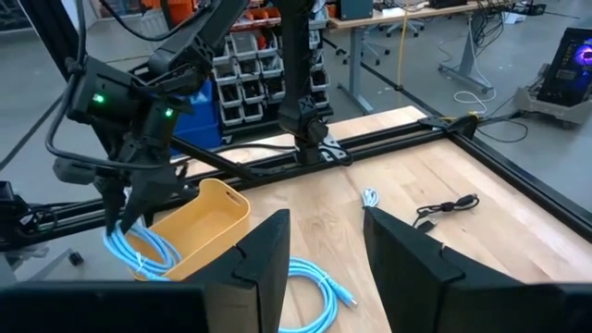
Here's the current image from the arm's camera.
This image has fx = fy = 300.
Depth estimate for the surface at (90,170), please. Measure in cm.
36.3 cm
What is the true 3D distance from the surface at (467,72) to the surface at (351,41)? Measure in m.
1.293 m
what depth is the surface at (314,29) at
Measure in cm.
209.0 cm
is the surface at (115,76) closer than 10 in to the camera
no
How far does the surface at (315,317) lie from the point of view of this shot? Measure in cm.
42.9 cm
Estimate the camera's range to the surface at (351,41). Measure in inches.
100.7 in
